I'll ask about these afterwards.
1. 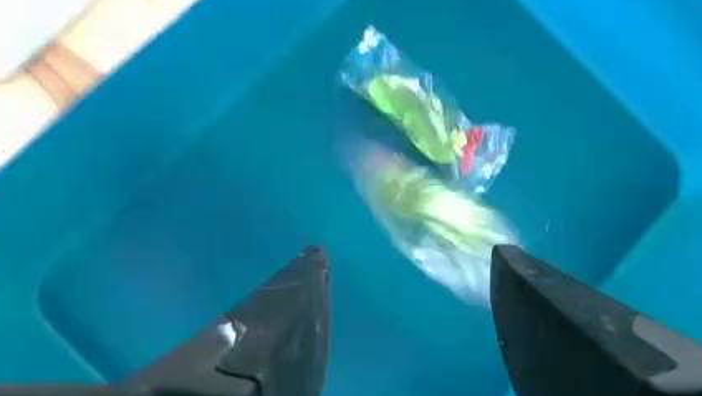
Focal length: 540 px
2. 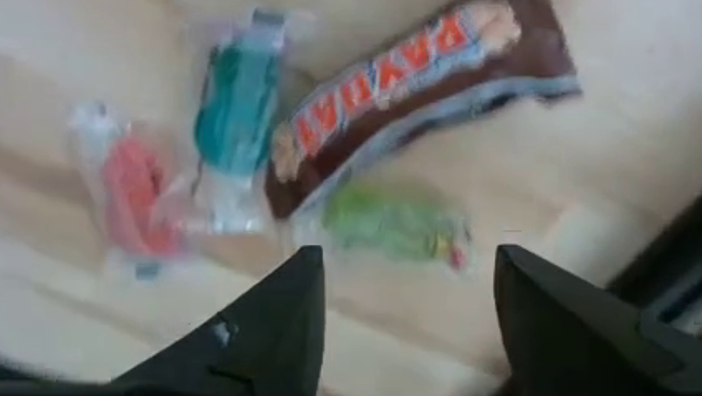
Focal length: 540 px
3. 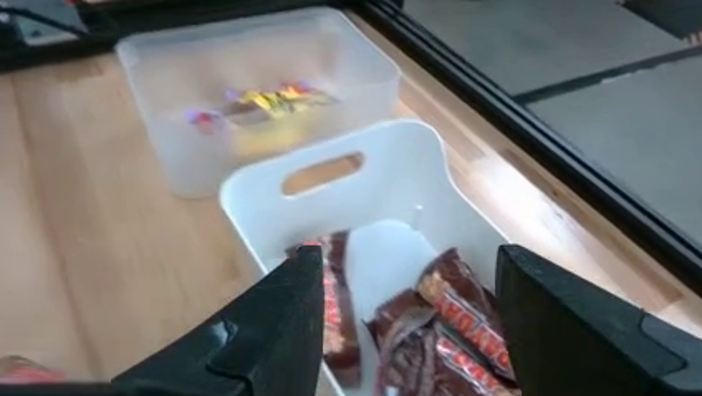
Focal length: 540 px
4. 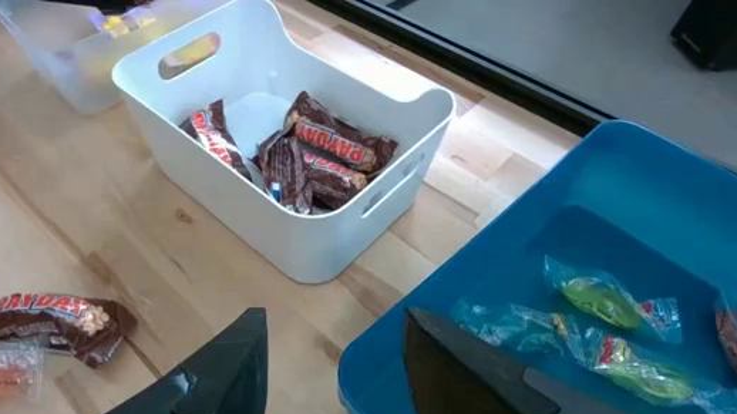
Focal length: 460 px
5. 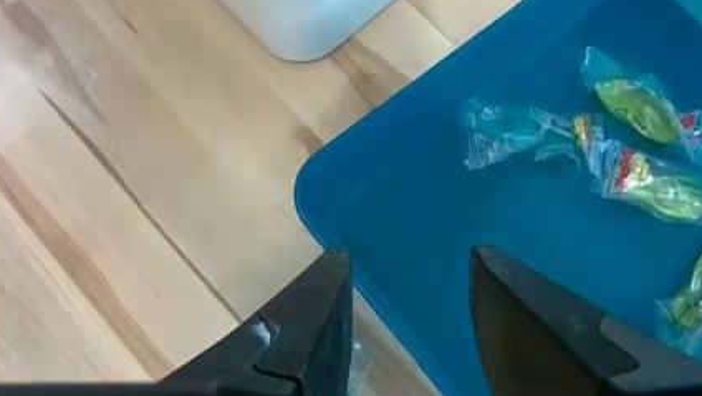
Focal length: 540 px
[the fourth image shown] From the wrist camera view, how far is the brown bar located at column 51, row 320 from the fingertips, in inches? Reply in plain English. The gap is 8.6 inches.
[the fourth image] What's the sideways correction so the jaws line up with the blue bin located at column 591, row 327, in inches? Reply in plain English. About 6.3 inches right, I think.
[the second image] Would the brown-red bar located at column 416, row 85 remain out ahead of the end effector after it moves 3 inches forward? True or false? False.
